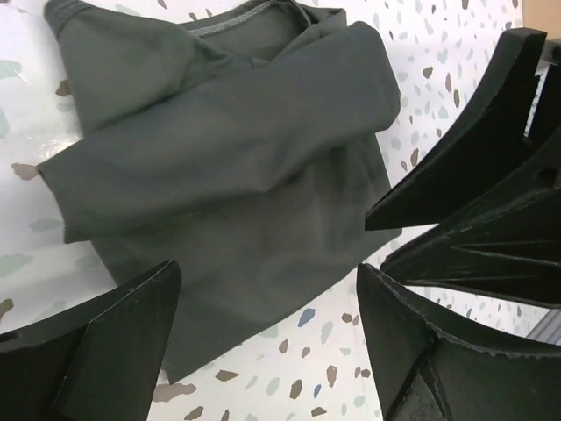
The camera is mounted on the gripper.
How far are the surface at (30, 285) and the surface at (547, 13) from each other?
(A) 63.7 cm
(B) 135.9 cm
(A)

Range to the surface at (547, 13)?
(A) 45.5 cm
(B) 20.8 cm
(A)

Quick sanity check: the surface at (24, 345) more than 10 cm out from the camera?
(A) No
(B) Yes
(A)

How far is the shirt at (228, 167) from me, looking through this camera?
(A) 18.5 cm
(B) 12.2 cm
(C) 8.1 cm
(A)

